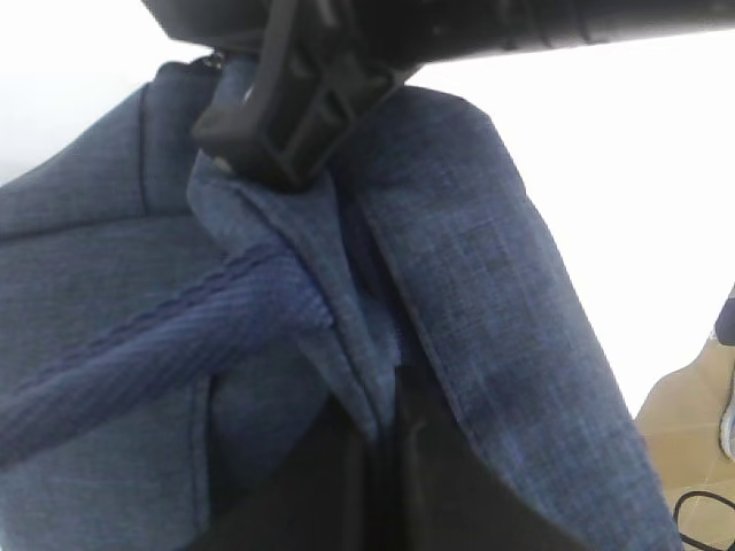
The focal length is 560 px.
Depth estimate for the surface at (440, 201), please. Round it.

11 centimeters.

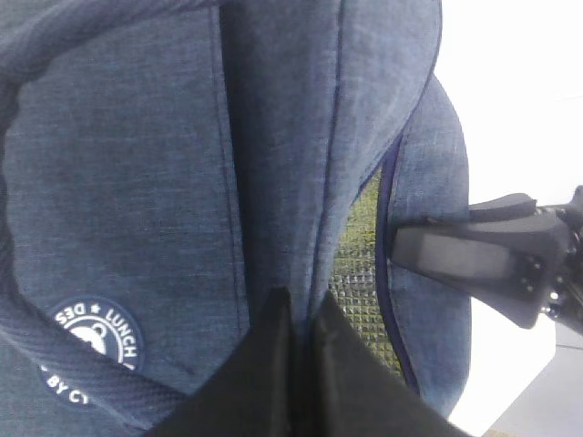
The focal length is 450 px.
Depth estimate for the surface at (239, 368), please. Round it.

8 centimeters.

